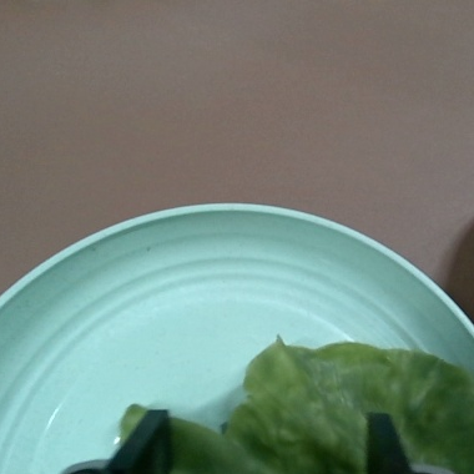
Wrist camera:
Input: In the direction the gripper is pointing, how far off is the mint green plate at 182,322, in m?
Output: about 0.023 meters
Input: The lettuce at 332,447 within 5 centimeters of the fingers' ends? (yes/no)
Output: yes
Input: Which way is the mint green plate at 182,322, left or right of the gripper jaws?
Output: left
